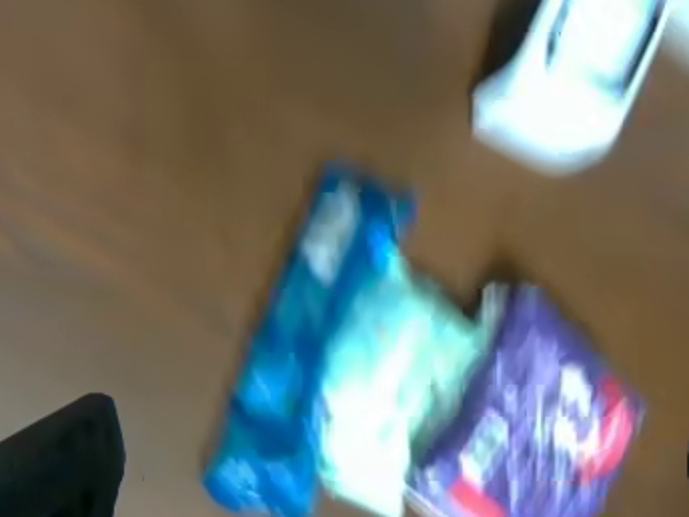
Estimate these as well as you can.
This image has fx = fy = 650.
Operator: Scrolling through this picture from its lower end, which of the green packet at x=409, y=347 or the blue Oreo pack do you come across first?
Robot: the blue Oreo pack
Operator: If the aim is to nudge the green packet at x=409, y=347 so it ends up nearer the blue Oreo pack, should the gripper contact the green packet at x=409, y=347 on its right or left side from the camera's perspective?
Robot: right
Operator: If a scanner read this picture from top to bottom, which of the green packet at x=409, y=347 or the blue Oreo pack would get scanned last?
Robot: the blue Oreo pack
